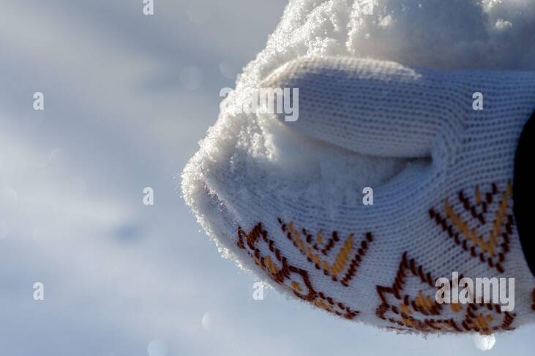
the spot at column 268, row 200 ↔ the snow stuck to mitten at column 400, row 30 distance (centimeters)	11
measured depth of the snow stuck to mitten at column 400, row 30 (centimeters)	54
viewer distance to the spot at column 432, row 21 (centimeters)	54
